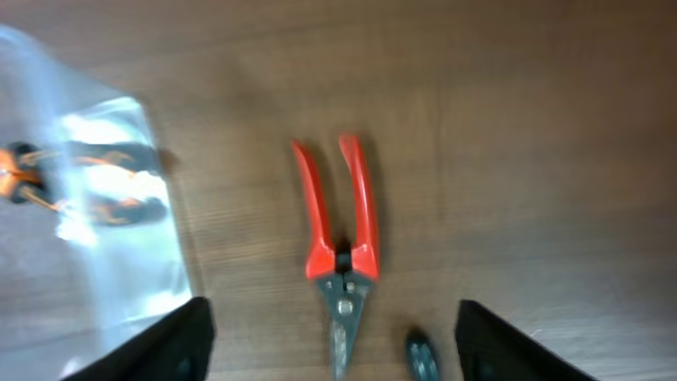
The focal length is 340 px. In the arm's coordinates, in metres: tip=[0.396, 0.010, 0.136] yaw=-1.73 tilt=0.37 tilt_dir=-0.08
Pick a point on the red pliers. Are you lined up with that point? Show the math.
Red pliers: pixel (342, 271)
Where the gripper would land: (342, 225)
Offset right in the picture ≈ 0.000 m
Offset up in the picture ≈ -0.029 m
Picture right, in the arm's axes = (cos(yaw), sin(yaw)) = (cos(-1.73), sin(-1.73)) = (-0.159, -0.987)
Picture up, in the arm's axes = (-sin(yaw), cos(yaw)) = (0.987, -0.159)
Move = offset right × picture right + offset up × picture up = 0.000 × (-0.159, -0.987) + (-0.029) × (0.987, -0.159) = (-0.029, 0.005) m
Goal = tip + move = (0.396, 0.010) + (-0.029, 0.005) = (0.367, 0.015) m
Distance to move = √((-0.029)² + 0.005²) = 0.029 m
Lined up (within 0.02 m)? 0.029 ≥ 0.02, so no
